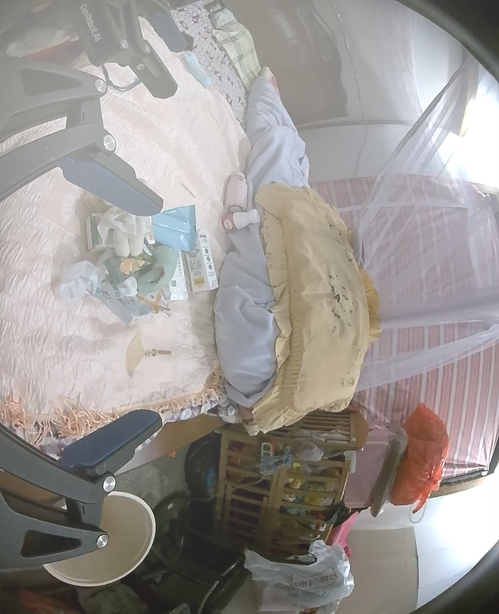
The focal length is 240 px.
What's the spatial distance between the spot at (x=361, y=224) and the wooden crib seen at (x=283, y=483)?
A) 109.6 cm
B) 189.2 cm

A) 109.6 cm

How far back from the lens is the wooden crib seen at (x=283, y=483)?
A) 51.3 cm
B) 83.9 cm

B) 83.9 cm

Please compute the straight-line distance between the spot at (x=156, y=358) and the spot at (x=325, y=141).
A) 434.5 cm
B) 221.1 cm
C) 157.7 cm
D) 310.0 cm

B) 221.1 cm

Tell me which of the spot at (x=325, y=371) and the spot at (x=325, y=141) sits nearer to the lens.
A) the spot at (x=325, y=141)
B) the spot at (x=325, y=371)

B) the spot at (x=325, y=371)

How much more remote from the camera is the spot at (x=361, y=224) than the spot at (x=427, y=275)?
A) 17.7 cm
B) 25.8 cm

A) 17.7 cm

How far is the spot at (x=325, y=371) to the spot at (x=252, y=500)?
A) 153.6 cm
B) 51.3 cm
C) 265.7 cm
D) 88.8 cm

D) 88.8 cm

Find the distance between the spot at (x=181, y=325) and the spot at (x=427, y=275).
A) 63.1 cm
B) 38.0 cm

A) 63.1 cm

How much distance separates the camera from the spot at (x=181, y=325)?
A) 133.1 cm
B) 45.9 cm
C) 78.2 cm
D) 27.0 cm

B) 45.9 cm

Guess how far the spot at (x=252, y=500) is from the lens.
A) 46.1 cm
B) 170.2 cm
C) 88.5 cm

C) 88.5 cm

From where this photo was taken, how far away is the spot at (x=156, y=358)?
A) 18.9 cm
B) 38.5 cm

B) 38.5 cm

